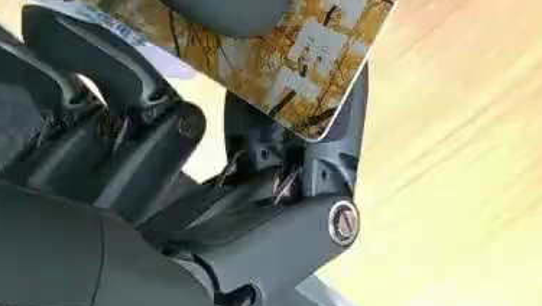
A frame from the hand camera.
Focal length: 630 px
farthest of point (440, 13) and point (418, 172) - Point (418, 172)
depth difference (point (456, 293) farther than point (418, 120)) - 3 in
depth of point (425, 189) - 12 in
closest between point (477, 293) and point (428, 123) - Point (428, 123)
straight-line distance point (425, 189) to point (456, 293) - 3 in
